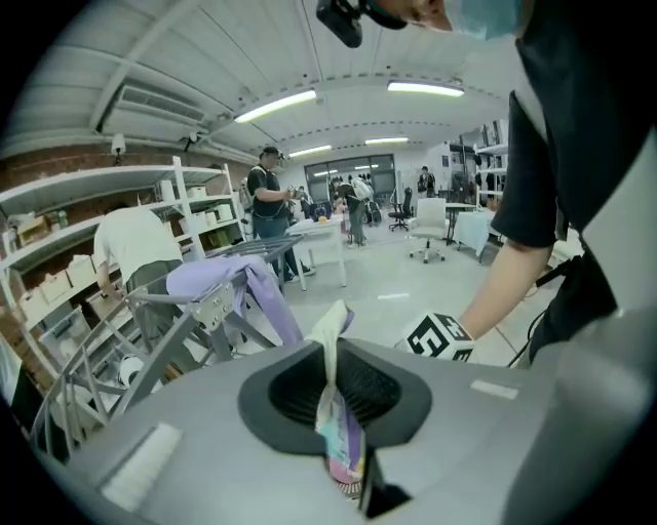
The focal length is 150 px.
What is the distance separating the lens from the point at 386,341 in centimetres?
102.1

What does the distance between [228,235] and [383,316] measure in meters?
2.72

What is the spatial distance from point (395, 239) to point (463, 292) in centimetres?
211.9

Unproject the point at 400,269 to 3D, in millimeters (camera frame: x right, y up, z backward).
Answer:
(997, -92, -1992)

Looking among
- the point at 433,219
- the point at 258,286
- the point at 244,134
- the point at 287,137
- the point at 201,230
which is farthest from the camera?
the point at 287,137

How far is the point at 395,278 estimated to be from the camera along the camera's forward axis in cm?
180.3

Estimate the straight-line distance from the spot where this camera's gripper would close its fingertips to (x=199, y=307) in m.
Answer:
0.22

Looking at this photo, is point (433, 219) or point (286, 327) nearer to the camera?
point (286, 327)

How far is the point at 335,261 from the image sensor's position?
257.8 cm

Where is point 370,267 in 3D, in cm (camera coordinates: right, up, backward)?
(61.4, -6.8, -219.7)

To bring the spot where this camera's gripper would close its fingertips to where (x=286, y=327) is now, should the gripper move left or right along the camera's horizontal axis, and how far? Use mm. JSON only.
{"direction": "left", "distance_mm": 113}

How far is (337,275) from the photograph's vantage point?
2.14 m

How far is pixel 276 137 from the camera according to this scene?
3193 mm

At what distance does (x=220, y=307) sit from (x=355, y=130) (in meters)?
4.94

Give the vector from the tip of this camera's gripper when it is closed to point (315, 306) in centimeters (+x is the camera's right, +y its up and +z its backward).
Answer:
(-13.4, -40.1, -145.4)

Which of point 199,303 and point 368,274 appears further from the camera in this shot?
point 368,274

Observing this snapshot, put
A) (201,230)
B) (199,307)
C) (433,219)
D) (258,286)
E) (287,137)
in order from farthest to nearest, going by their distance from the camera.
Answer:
(287,137) > (433,219) > (201,230) > (258,286) > (199,307)

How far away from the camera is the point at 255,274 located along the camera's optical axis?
1.063 ft

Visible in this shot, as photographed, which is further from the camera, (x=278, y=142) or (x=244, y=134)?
(x=278, y=142)

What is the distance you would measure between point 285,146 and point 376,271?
4.39 m

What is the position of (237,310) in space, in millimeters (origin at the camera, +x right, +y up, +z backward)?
(-204, -109, -313)

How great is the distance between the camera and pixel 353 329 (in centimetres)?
119.5

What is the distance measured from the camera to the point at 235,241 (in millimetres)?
2503

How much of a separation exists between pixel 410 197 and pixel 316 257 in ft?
9.90

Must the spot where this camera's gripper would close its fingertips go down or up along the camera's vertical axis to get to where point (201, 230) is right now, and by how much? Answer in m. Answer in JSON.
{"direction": "up", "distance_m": 0.478}

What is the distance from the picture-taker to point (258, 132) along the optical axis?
2.69m

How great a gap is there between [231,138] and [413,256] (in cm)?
444.0
